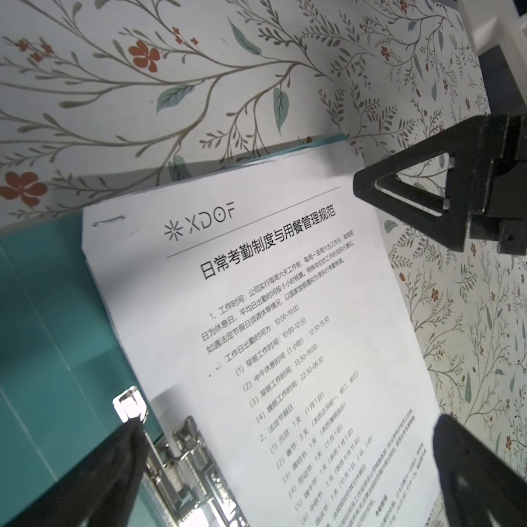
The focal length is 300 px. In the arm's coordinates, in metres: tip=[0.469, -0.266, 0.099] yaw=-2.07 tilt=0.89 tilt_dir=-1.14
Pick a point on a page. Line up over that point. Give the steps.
Page: at (240, 266)
Where the gripper would land: (199, 395)
Error right in the picture ≈ 0.020 m
Error up in the picture ≈ 0.066 m
Picture right, in the arm's axes = (cos(yaw), sin(yaw)) = (cos(-2.07), sin(-2.07)) = (-0.479, -0.878)
Picture up, in the arm's axes = (-sin(yaw), cos(yaw)) = (0.878, -0.479)
Move = error right × picture right + error up × picture up = 0.020 × (-0.479, -0.878) + 0.066 × (0.878, -0.479) = (0.048, -0.049) m
New position = tip + move = (0.469, -0.266) + (0.048, -0.049) = (0.517, -0.315) m
Distance to move = √(0.048² + (-0.049)²) = 0.069 m
Lined up to begin with (within 0.02 m)? 0.069 ≥ 0.02, so no
